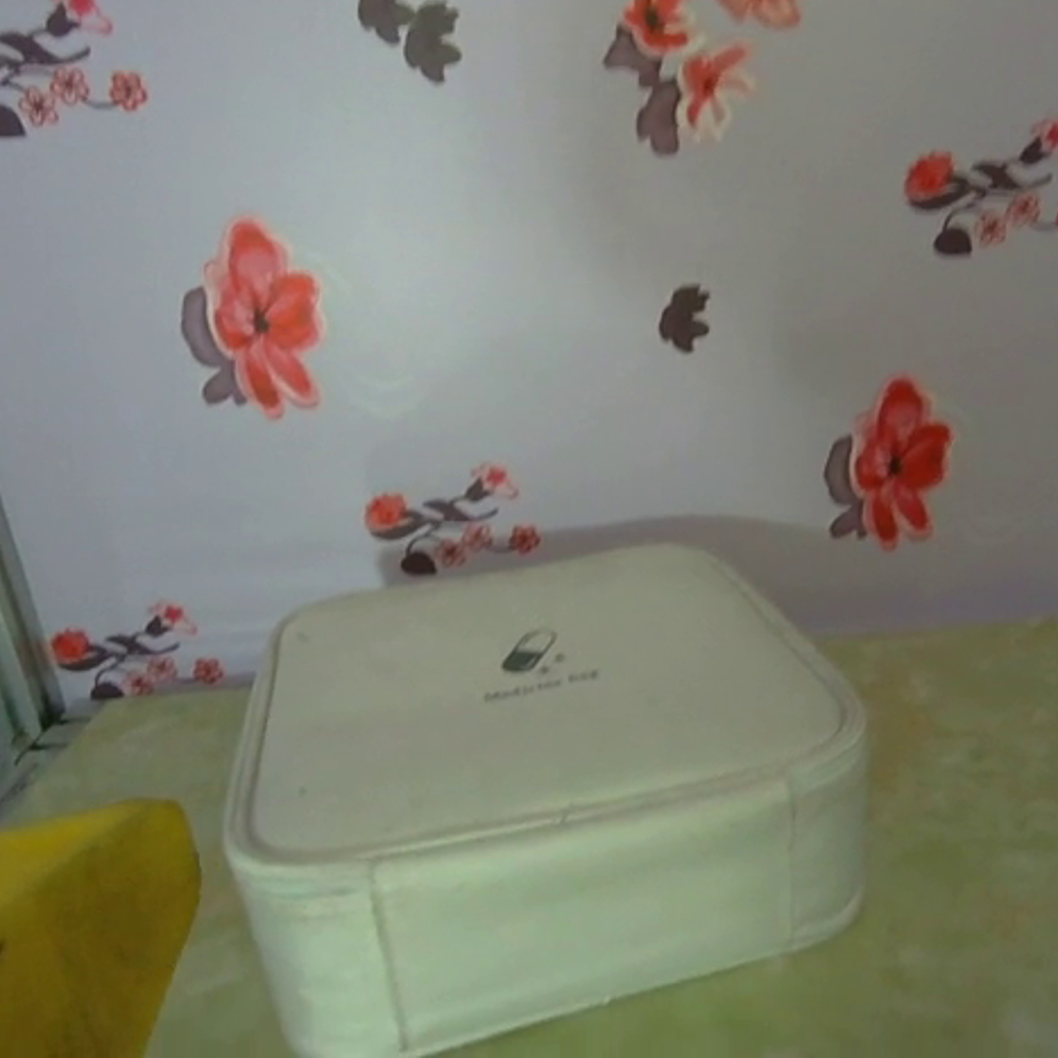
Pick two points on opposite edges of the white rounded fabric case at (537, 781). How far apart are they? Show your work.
Real span ≈ 25.0 cm
Edges: (231, 869), (852, 691)
Apparent span = √((852 - 231)² + (869 - 691)²) = 646 px
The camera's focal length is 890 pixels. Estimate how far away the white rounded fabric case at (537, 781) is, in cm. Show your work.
Depth = focal length × real span / apparent span = 890 × 25.0 / 646 = 34.4 cm
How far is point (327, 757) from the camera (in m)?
0.357
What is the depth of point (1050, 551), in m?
0.635
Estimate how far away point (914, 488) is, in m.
0.614
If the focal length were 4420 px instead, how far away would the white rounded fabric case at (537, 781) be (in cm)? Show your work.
Depth = focal length × real span / apparent span = 4420 × 25.0 / 646 = 171.1 cm
